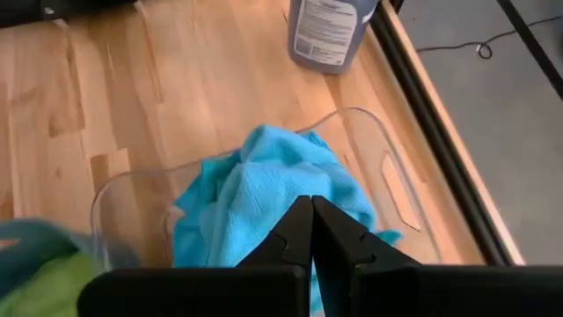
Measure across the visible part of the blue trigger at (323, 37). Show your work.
True size ~ 9.1 cm
Opposite edges: (288, 37), (362, 37)
Size in the image = 362 - 288 = 74 px
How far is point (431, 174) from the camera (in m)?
0.354
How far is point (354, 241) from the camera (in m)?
0.068
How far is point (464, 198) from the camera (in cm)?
34.0
